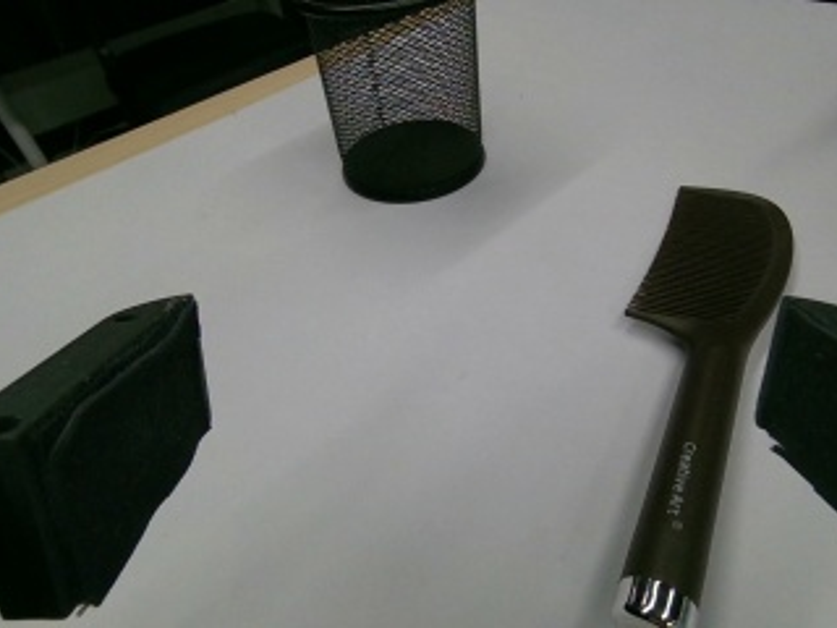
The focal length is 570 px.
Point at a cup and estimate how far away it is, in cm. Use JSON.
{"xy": [401, 92], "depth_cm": 26.6}
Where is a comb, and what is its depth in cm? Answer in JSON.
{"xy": [702, 391], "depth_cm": 18.1}
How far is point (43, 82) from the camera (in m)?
1.354
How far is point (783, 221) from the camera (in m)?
0.254
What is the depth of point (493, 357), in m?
0.221
